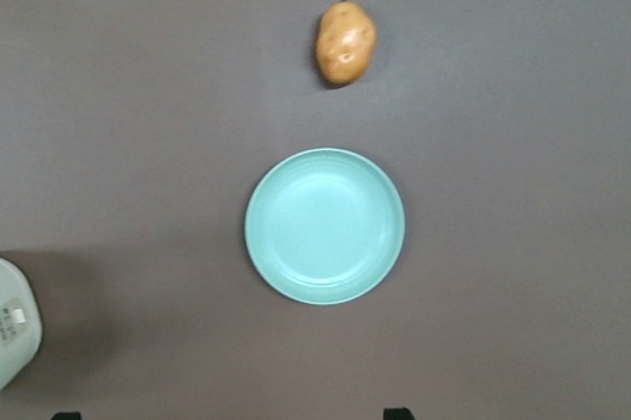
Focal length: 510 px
**Is it a mistake to think the potato at (347, 44) is larger in real life than the pale green plate at (326, 225)? Answer in JSON.**
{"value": "yes"}

**In the sentence 'the potato at (347, 44) is ___ than the pale green plate at (326, 225)', which word makes the sentence true, bigger or smaller? Answer in JSON.**
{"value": "smaller"}

